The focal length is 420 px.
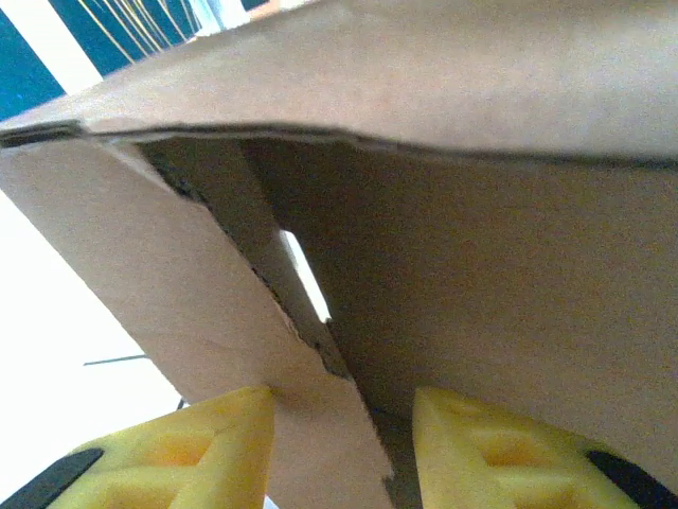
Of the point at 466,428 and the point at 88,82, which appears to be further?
the point at 88,82

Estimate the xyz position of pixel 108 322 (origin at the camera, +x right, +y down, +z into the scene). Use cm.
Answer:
(-16.6, 4.8, 30.2)

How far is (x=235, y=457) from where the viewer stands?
6.4 centimetres

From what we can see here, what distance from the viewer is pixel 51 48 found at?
302mm

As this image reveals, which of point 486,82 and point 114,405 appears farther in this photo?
point 114,405

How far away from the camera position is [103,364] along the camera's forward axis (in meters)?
0.269

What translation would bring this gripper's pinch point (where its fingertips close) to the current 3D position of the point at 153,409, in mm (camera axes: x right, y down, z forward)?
(-100, 48, 130)

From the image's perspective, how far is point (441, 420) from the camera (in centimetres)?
7.5

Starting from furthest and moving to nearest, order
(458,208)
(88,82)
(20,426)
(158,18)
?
(158,18) → (88,82) → (20,426) → (458,208)

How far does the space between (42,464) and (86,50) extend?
300mm

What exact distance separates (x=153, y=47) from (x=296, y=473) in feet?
1.419

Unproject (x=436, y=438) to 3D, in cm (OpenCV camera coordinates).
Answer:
(1.8, 3.3, 7.5)

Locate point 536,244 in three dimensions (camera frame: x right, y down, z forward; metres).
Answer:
(0.044, -0.003, 0.092)

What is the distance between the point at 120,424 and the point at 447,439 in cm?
21.5

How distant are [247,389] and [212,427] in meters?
0.017

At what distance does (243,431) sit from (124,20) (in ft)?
1.418

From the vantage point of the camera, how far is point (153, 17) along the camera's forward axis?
1.370 ft

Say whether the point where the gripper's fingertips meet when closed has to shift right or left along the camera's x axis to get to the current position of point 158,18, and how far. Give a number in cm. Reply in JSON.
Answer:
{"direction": "left", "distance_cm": 18.5}

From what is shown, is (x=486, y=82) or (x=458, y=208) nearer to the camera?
(x=486, y=82)

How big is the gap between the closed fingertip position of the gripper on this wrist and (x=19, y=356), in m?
0.239

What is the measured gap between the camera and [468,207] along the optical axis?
0.092m

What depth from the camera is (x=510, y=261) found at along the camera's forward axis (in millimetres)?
98

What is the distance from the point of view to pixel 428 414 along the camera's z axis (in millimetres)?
81

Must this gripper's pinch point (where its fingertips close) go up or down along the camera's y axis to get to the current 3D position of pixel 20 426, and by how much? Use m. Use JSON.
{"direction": "down", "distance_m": 0.062}

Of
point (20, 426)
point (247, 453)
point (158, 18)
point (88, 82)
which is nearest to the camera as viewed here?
point (247, 453)

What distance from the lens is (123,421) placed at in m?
0.225

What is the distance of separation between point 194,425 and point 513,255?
2.98 inches
